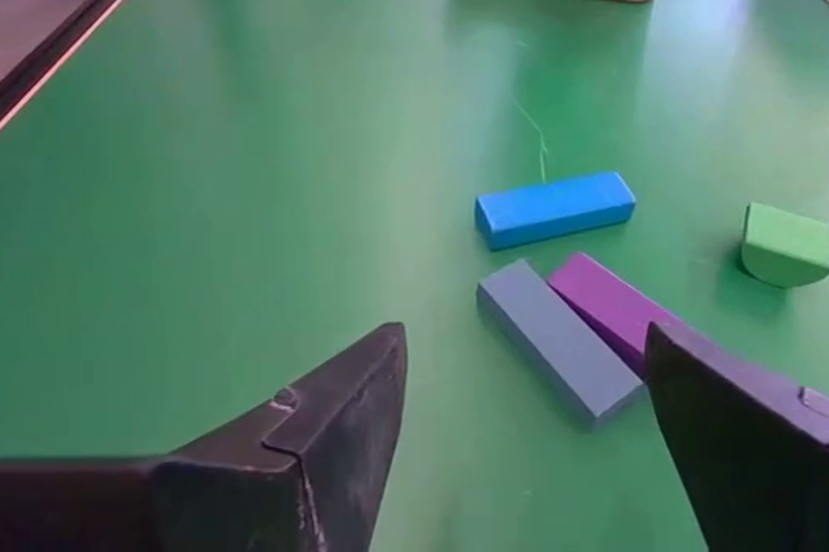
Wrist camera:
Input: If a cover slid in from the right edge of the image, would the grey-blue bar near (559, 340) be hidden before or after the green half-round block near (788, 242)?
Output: After
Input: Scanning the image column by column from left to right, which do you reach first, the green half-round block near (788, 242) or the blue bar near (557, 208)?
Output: The blue bar
